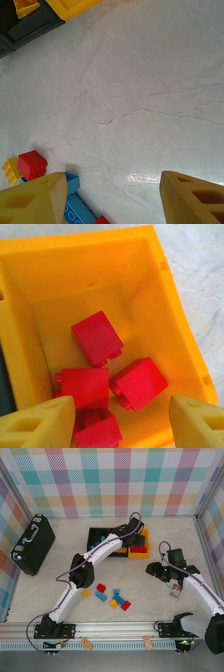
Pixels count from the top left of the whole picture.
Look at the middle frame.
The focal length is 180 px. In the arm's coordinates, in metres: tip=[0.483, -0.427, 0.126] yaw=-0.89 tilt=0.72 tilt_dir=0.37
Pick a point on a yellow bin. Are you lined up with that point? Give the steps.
Yellow bin: pixel (179, 336)
Going straight down, the gripper lands at: (102, 395)
Error right in the image ≈ 0.049 m
Error up in the image ≈ 0.044 m
Image right, in the arm's axes = (cos(yaw), sin(yaw)) = (cos(-0.89), sin(-0.89)) = (0.629, -0.777)
Image up, in the arm's axes = (-sin(yaw), cos(yaw)) = (0.777, 0.629)
Move = error right × image right + error up × image up = 0.049 × (0.629, -0.777) + 0.044 × (0.777, 0.629) = (0.065, -0.010) m
Target = tip + move = (0.483, -0.427) + (0.065, -0.010) = (0.548, -0.437) m
Length of the move = √(0.065² + (-0.010)²) = 0.066 m
Lined up (within 0.02 m)? 0.066 ≥ 0.02, so no
